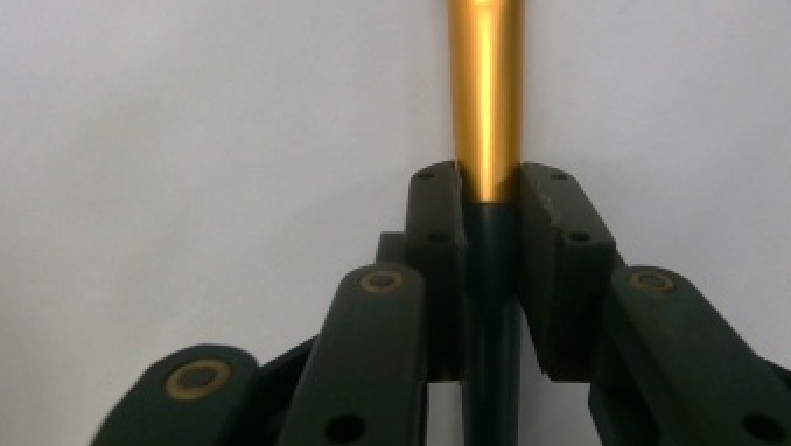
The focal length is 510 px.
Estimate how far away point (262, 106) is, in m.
0.115
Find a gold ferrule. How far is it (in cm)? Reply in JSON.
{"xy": [486, 80], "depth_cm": 9.7}
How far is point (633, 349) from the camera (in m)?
0.071
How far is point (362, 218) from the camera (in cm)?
11.4
